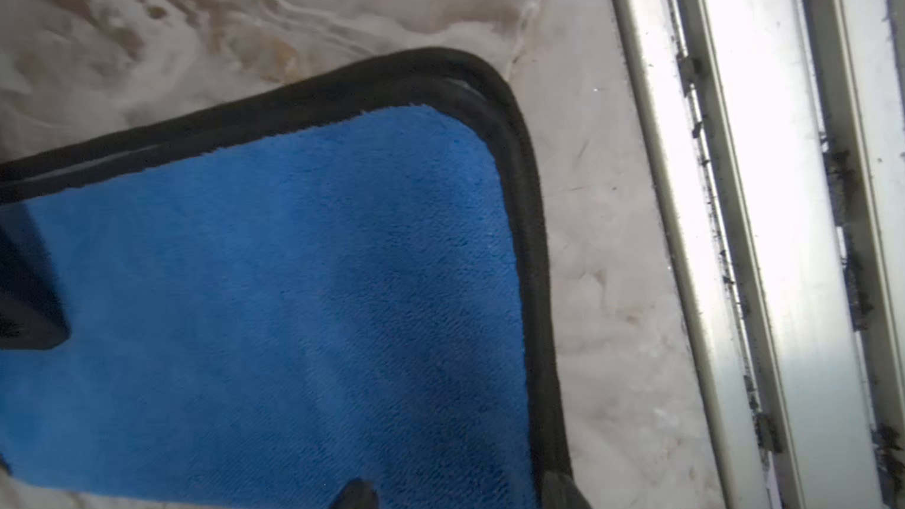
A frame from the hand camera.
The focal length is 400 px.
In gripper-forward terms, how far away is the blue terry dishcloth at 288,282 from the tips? That'd be 6.8 centimeters.
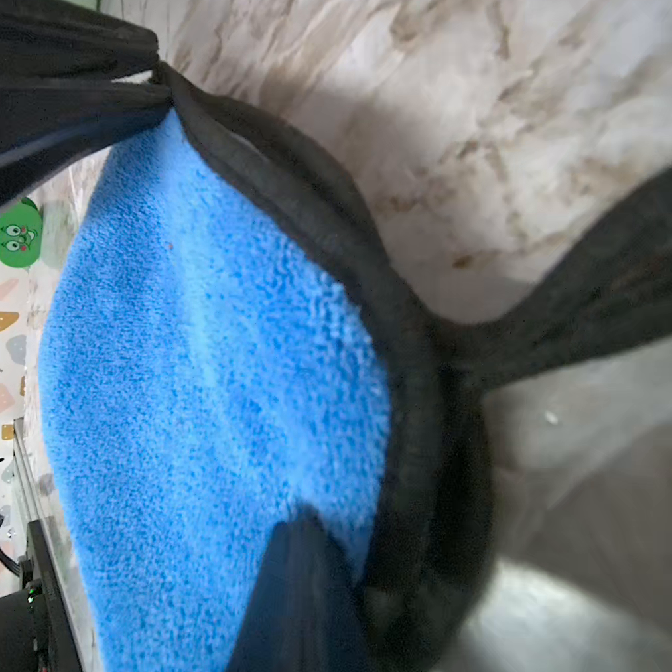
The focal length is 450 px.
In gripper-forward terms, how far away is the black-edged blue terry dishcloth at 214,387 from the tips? That'd be 2.5 centimeters.
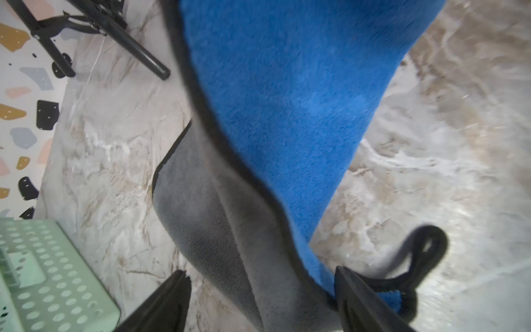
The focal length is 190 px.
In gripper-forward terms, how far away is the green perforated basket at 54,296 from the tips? That'd be 6.7 centimeters.
